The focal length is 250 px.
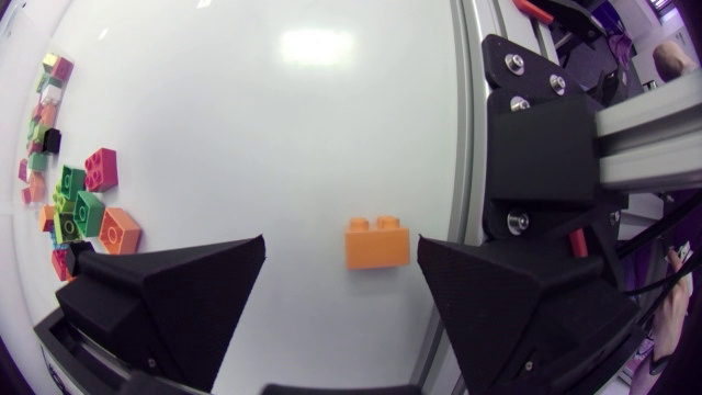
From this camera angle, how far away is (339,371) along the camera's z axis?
0.457ft

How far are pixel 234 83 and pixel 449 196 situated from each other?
0.545 ft

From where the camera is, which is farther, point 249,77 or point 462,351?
point 249,77

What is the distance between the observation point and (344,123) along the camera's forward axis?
0.503ft

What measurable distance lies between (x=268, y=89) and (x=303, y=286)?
0.132 metres

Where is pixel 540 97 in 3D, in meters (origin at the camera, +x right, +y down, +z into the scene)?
(0.118, -0.049, 0.106)

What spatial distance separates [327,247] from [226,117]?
11.0cm

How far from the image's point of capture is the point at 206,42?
16.1cm

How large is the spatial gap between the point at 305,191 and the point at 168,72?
6.24 inches

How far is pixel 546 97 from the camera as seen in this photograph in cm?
10.7

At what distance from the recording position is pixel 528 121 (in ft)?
0.277

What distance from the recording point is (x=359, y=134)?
153mm

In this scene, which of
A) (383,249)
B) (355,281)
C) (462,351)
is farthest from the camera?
(355,281)

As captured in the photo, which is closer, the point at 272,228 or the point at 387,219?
the point at 387,219

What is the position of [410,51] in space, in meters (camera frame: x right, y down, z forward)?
(0.051, -0.092, 0.158)

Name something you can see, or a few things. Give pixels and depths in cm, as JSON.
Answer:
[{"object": "orange brick", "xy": [376, 241], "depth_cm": 11.6}]

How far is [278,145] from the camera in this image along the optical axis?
153 millimetres

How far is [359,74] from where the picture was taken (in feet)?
0.512
